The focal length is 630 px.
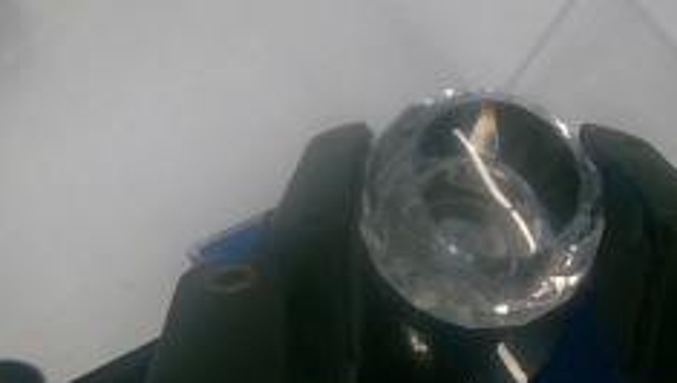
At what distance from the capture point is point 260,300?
0.231 feet

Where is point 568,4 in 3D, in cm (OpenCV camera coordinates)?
(7.7, -6.3, 19.9)

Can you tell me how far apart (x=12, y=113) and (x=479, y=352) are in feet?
0.478

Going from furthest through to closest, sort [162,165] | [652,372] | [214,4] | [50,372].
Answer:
[214,4] > [162,165] > [50,372] > [652,372]

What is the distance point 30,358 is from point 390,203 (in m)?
0.104

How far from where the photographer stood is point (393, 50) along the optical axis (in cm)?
19.1

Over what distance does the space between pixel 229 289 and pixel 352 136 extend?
0.040m

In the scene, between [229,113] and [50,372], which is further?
[229,113]

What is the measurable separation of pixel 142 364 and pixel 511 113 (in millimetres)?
61

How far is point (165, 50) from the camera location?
192 millimetres

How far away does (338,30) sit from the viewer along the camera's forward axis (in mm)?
195

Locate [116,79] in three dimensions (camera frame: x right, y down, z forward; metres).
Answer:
(-0.063, -0.032, 0.188)

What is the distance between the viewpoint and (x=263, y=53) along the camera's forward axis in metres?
0.191

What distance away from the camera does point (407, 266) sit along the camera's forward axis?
0.089m

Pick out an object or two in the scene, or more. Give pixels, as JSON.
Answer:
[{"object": "faceted clear glass knob", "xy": [482, 203]}]

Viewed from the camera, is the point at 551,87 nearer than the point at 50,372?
No

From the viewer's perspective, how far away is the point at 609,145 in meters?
0.091

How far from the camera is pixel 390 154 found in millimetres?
96
